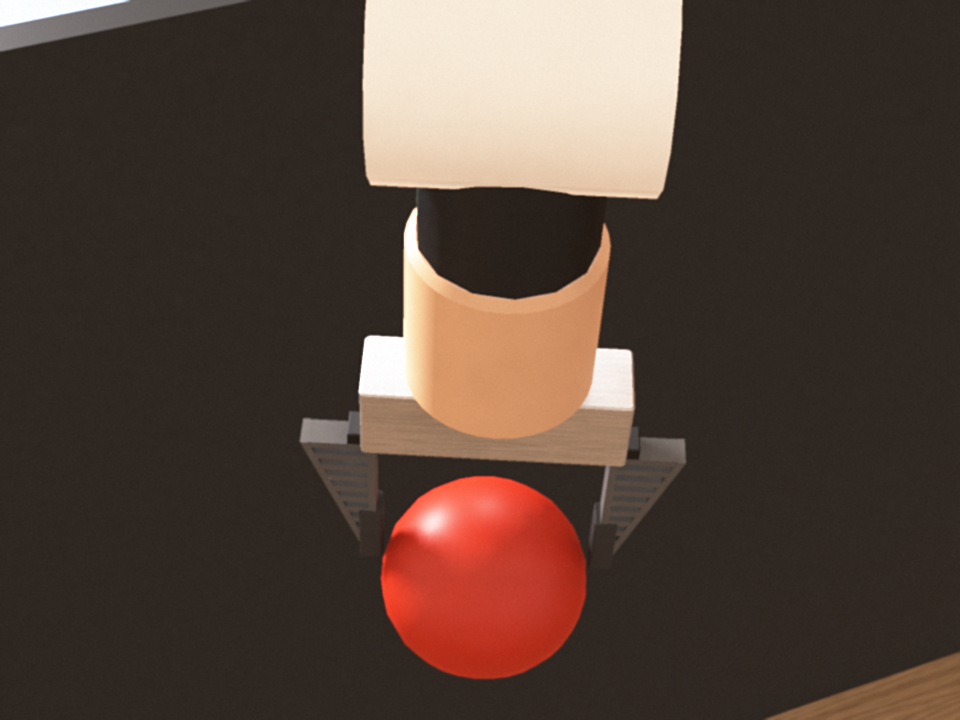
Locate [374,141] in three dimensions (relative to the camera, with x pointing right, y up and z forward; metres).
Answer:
(-0.029, 0.060, 0.452)

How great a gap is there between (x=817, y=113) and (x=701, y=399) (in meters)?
0.28

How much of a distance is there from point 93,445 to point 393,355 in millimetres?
521

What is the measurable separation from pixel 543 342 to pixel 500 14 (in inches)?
4.75

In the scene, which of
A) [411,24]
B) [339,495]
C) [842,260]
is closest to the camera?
[411,24]

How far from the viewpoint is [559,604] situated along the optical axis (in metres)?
0.63

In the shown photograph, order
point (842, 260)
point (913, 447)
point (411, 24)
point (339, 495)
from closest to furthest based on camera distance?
point (411, 24)
point (339, 495)
point (842, 260)
point (913, 447)

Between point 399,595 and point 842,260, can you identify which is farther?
point 842,260

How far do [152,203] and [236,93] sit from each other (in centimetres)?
8.4

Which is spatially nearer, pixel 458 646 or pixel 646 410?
pixel 458 646

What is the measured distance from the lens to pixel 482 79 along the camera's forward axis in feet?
1.44

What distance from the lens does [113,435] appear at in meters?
1.05

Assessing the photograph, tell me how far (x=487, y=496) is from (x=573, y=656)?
2.932 feet

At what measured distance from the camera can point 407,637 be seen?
644mm

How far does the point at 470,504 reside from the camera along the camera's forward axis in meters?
0.63

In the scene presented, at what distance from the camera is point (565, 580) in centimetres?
63.4

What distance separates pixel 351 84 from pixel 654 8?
1.601 feet

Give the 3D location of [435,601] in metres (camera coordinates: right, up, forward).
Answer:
(-0.017, -0.092, 0.624)

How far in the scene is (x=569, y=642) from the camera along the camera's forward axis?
1.48m

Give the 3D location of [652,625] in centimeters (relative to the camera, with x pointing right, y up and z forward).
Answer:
(15.9, -24.5, 151.3)

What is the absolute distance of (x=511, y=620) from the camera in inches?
24.54

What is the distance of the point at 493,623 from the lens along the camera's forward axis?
623mm

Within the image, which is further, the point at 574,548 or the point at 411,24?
the point at 574,548
